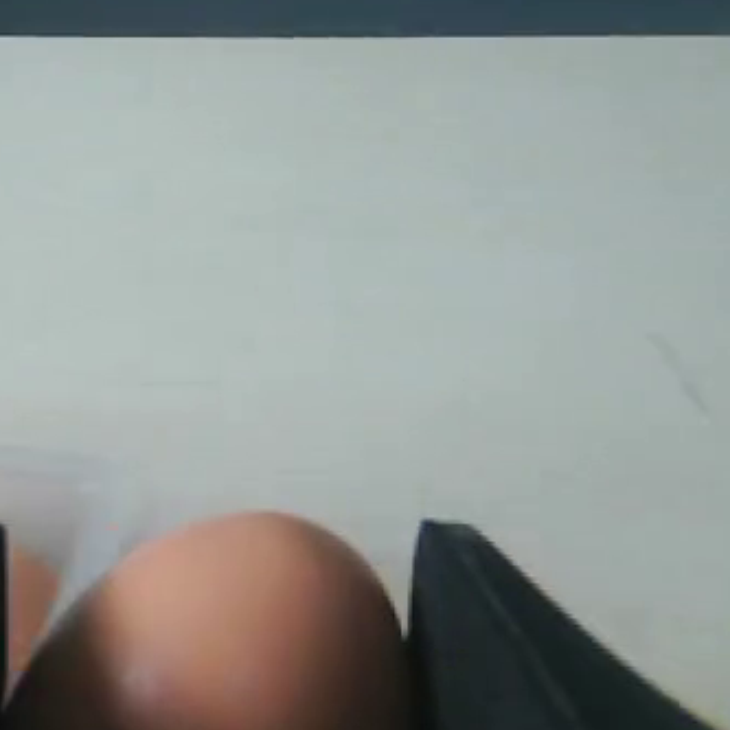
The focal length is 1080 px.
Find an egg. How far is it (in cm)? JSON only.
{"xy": [207, 726], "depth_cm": 9.7}
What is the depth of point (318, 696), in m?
0.101
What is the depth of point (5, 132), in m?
0.382
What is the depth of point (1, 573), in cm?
11.1
